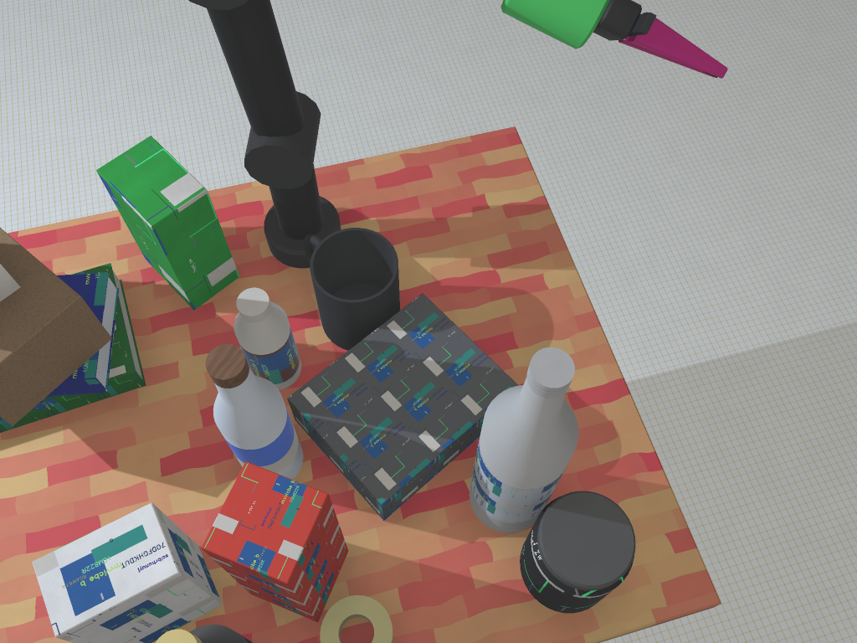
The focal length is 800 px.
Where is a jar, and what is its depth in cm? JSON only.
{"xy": [577, 552], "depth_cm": 65.2}
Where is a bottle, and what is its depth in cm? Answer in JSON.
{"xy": [266, 338], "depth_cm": 75.1}
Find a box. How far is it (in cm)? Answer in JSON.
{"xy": [279, 541], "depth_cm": 57.4}
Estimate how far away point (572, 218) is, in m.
1.79
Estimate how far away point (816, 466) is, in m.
1.53
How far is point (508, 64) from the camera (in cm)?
201.9
